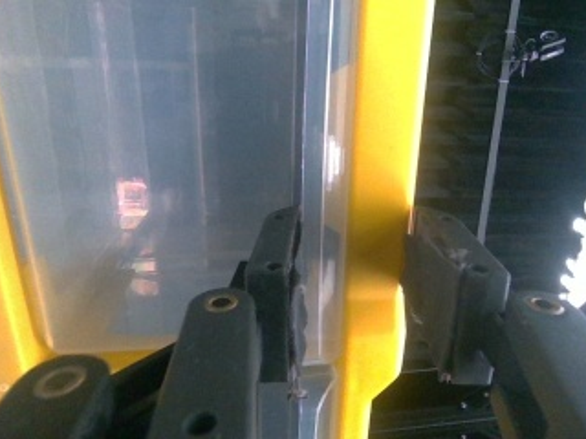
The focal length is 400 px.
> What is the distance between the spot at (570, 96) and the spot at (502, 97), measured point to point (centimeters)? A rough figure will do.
44 cm
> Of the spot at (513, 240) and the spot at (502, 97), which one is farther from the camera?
The spot at (513, 240)
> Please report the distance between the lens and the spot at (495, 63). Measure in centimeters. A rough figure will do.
212 cm
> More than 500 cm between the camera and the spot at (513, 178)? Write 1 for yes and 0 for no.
0
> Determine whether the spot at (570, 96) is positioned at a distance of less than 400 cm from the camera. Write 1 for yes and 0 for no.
1
